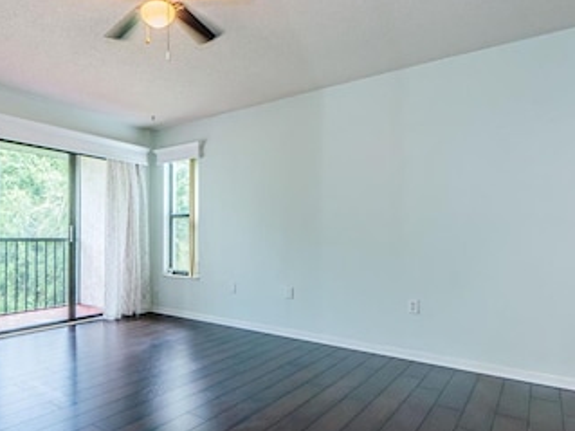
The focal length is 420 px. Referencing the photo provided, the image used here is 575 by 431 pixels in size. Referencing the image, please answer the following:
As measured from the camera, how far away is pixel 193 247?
17.0ft

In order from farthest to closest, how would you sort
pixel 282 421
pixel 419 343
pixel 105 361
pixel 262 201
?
pixel 262 201
pixel 419 343
pixel 105 361
pixel 282 421

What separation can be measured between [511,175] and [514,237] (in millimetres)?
465

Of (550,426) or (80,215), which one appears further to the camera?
(80,215)

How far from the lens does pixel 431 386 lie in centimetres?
321

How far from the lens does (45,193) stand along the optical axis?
14.6ft

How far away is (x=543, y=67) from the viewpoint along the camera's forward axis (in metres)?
3.60

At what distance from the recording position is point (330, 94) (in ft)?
14.3

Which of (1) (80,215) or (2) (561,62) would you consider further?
(1) (80,215)

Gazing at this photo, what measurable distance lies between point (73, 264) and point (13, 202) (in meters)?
1.00

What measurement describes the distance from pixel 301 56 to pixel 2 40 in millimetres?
2305

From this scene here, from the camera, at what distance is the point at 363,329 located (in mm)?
4091

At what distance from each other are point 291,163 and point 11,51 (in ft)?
9.13

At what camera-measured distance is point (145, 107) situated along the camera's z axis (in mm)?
4541

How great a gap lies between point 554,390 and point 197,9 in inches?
139

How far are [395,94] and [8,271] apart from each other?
4.46 meters

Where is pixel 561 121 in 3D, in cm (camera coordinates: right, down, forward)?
(184, -64, 355)

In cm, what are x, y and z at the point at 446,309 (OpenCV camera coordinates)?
(121, 79, 379)

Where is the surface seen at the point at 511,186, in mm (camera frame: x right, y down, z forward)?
(1593, -197, 3663)

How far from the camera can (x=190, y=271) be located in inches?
205

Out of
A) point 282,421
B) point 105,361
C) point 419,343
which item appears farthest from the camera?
point 419,343

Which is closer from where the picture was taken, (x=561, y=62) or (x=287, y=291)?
(x=561, y=62)

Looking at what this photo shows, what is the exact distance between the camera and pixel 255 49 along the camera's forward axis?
3.33 meters
